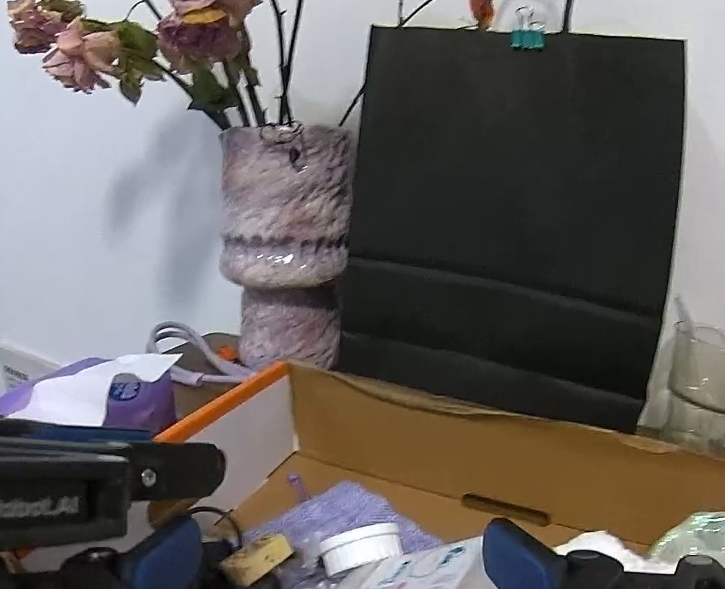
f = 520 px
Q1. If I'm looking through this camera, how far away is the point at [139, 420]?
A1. Approx. 12.0 in

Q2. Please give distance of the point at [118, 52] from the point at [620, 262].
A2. Approx. 17.6 in

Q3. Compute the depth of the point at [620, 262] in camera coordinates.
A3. Approx. 13.3 in

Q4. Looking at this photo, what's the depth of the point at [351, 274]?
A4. Approx. 17.3 in

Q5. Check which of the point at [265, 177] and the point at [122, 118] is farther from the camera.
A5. The point at [122, 118]

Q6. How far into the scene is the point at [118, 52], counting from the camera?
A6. Approx. 15.9 in

